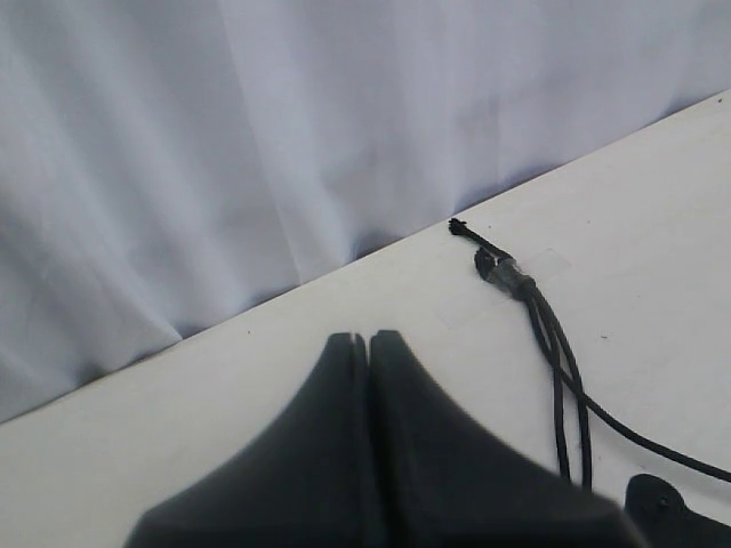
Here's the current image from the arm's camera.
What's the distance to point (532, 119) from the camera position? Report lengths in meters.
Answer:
About 0.614 m
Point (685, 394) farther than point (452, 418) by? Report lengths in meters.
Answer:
About 0.356 m
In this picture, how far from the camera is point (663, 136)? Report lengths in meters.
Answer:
About 0.683 m
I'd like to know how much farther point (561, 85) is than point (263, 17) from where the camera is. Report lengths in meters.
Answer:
About 0.183 m
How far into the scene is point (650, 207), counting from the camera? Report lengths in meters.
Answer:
About 0.596 m
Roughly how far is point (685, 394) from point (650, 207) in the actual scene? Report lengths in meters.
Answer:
About 0.229 m
